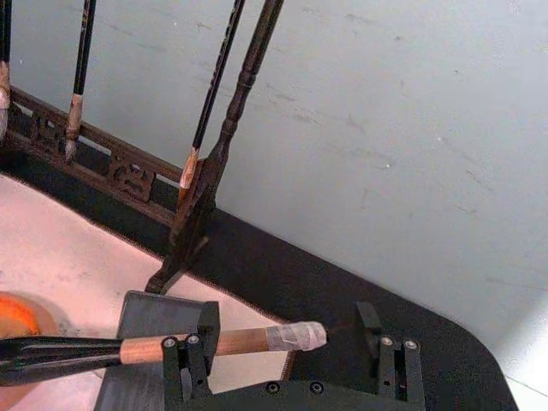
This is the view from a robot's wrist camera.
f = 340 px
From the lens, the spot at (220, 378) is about 260mm away.
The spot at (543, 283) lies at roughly 409mm from the camera.
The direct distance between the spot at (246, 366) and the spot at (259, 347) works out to 105mm.
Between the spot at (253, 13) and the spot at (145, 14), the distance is 146mm.
